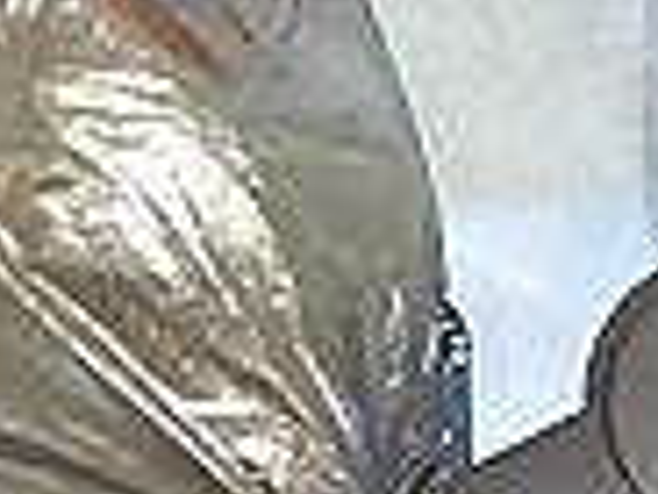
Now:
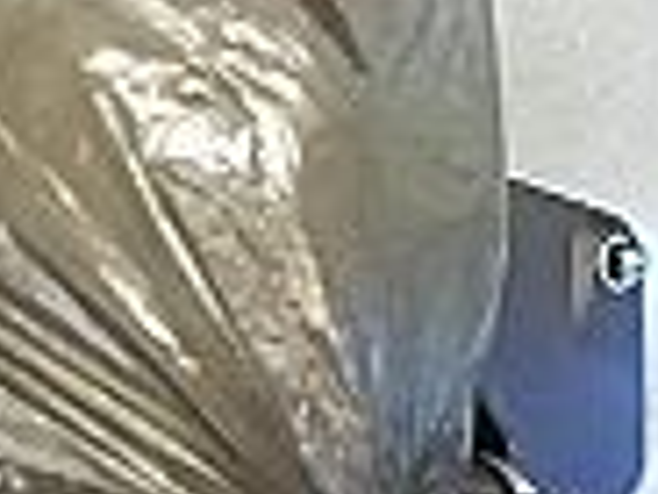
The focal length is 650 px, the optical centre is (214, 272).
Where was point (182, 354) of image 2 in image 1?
out of view
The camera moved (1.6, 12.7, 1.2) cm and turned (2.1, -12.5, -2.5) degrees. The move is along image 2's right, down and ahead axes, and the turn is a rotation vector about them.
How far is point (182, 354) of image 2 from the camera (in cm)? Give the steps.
Match in image 1: out of view, so can't triangulate
Depth ~ 12.5 cm
